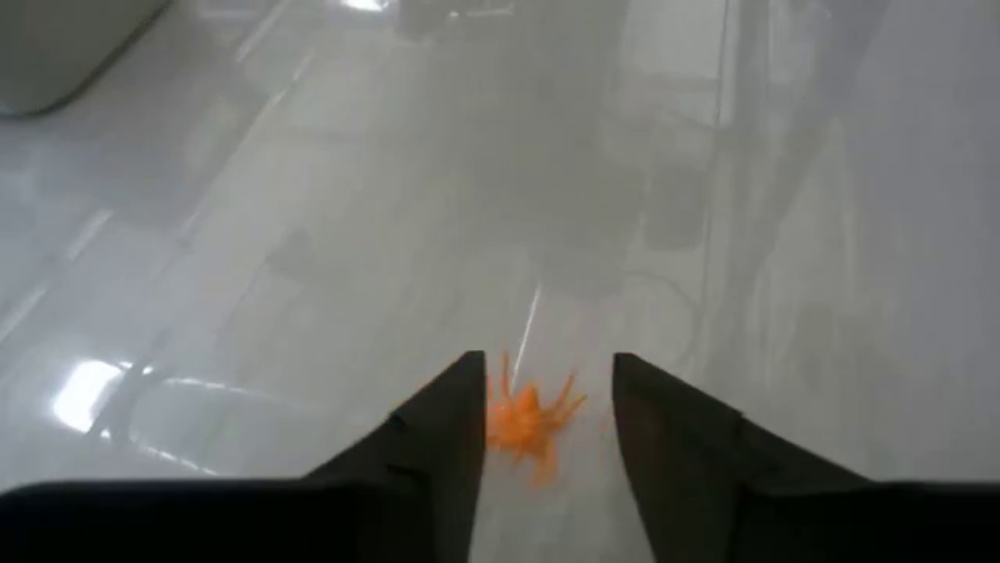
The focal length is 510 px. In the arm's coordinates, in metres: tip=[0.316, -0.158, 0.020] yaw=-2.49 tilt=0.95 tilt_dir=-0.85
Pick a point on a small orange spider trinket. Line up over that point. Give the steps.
Small orange spider trinket: at (528, 421)
Spot straight below the gripper: (553, 416)
Offset right in the picture ≈ -0.006 m
Offset up in the picture ≈ -0.001 m
Picture right, in the arm's axes = (cos(yaw), sin(yaw)) = (cos(-2.49), sin(-2.49)) = (-0.795, -0.606)
Picture up, in the arm's axes = (-sin(yaw), cos(yaw)) = (0.606, -0.795)
Move = offset right × picture right + offset up × picture up = -0.006 × (-0.795, -0.606) + (-0.001) × (0.606, -0.795) = (0.004, 0.004) m
New position = tip + move = (0.316, -0.158) + (0.004, 0.004) = (0.320, -0.154) m
Distance to move = √(0.004² + 0.004²) = 0.006 m
Lined up to begin with (within 0.02 m)? 0.006 < 0.02, so yes
